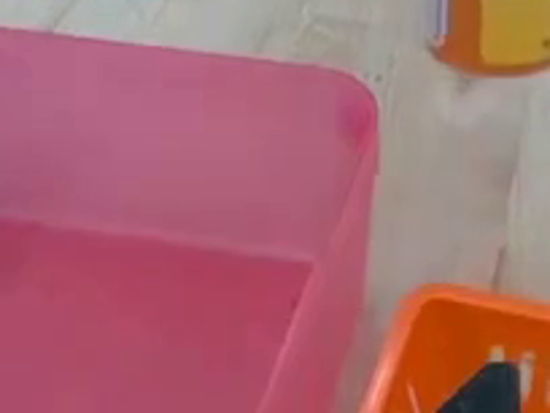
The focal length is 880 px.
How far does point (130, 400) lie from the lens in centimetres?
24.6

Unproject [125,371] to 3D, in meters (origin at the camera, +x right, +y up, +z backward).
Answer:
(-0.038, -0.045, -0.253)

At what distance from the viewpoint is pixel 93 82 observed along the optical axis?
24.9cm

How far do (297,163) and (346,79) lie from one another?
32 millimetres

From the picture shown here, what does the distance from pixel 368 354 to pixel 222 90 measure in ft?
0.265

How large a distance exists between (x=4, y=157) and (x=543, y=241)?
0.531ft

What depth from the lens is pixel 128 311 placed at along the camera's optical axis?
26.8 centimetres

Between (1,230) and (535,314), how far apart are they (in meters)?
0.182

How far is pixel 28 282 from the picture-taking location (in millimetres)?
281

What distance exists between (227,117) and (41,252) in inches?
3.26

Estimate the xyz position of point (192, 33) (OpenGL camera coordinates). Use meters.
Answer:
(-0.029, 0.067, -0.364)

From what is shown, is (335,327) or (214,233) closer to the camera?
(335,327)

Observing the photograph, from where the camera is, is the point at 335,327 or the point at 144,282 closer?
the point at 335,327

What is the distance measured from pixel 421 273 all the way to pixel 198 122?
7.7 centimetres

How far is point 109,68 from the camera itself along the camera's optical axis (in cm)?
24.3

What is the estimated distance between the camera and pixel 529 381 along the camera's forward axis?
0.184m

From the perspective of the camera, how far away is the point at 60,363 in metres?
0.258

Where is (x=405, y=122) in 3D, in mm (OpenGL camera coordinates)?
(47, 30, -312)

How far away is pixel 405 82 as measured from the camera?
328 millimetres

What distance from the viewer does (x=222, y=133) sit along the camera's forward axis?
0.803 ft
